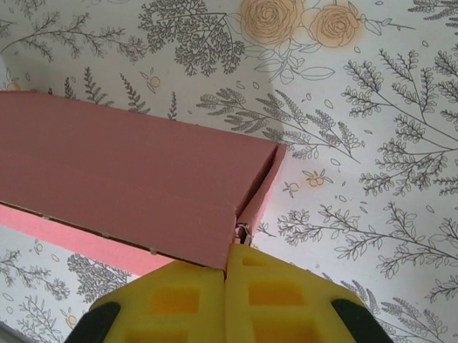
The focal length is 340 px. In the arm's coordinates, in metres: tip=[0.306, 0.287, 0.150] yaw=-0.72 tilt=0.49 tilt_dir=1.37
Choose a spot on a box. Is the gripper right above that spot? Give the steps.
Box: at (133, 191)
Spot straight below the gripper: (276, 183)
Error right in the picture ≈ -0.031 m
Error up in the picture ≈ 0.018 m (measured parallel to the ground, though from here the point appears below the landing spot)
Picture right, in the arm's axes = (cos(yaw), sin(yaw)) = (cos(-0.72), sin(-0.72)) = (0.752, -0.659)
Picture up, in the arm's axes = (-sin(yaw), cos(yaw)) = (0.659, 0.752)
Move = error right · picture right + error up · picture up = -0.031 · (0.752, -0.659) + 0.018 · (0.659, 0.752) = (-0.011, 0.034) m
Target = tip + move = (0.306, 0.287) + (-0.011, 0.034) = (0.295, 0.321) m
Distance to move = √((-0.011)² + 0.034²) = 0.036 m
Lined up (within 0.02 m)? 0.036 ≥ 0.02, so no
